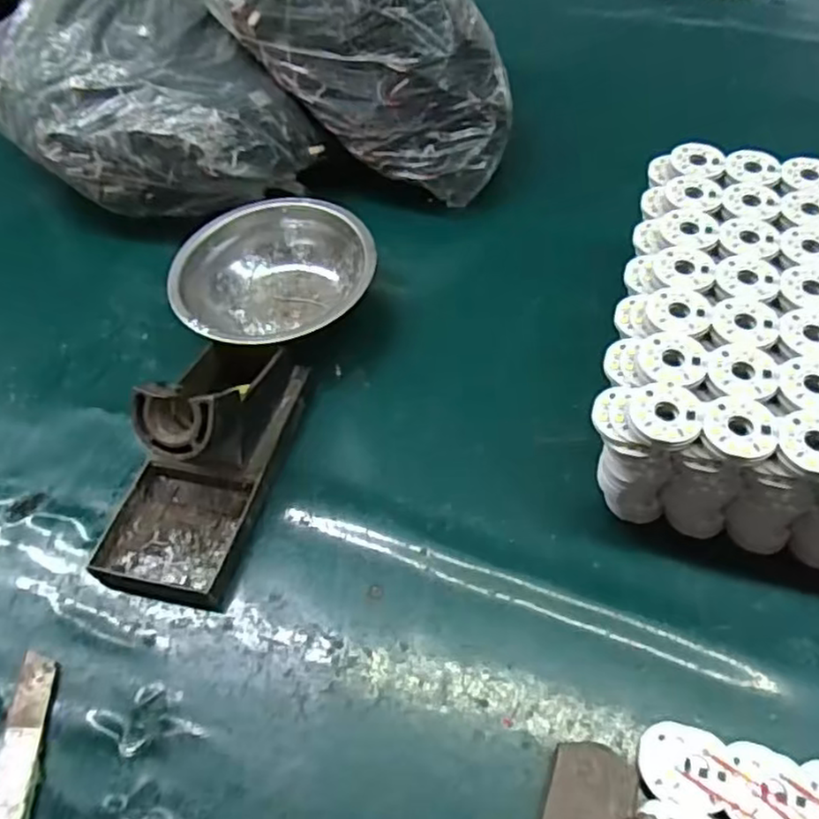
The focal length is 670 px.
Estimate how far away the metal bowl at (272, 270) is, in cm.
44.6
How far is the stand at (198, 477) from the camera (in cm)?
35.6
